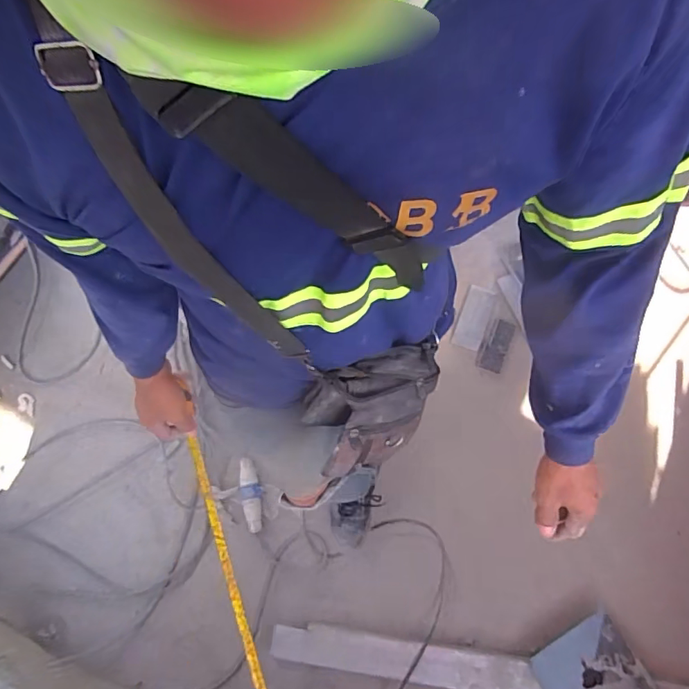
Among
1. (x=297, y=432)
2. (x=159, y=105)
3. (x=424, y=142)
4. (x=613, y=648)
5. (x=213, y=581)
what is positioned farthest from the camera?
(x=213, y=581)

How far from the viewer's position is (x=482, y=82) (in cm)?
22.9

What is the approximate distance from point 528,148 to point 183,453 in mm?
1349

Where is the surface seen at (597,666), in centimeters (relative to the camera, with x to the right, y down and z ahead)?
(59.4, 75.7, 115.8)

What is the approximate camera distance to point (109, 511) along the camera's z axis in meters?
1.376

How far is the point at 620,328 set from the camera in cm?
46.6

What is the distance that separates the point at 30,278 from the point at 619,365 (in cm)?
173.7

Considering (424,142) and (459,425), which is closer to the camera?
(424,142)

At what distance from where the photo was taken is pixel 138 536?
1361 mm

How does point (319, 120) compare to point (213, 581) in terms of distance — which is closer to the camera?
point (319, 120)

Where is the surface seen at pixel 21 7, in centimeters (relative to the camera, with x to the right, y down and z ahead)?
(-13.2, -13.8, 20.1)

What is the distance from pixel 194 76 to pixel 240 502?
1309 millimetres

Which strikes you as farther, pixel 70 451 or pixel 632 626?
pixel 70 451

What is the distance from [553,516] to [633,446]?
0.959m

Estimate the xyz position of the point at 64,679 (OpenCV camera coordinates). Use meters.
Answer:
(-0.646, 0.774, 1.138)

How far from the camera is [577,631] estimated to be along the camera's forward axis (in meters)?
1.199

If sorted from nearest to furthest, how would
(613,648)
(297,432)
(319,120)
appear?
(319,120)
(297,432)
(613,648)

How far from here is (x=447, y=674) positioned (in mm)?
1179

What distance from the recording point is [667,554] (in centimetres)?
127.2

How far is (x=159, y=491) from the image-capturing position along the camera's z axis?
4.505 ft

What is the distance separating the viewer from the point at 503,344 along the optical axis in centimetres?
145.4

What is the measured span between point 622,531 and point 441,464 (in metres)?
0.497

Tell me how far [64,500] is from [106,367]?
39.3 cm
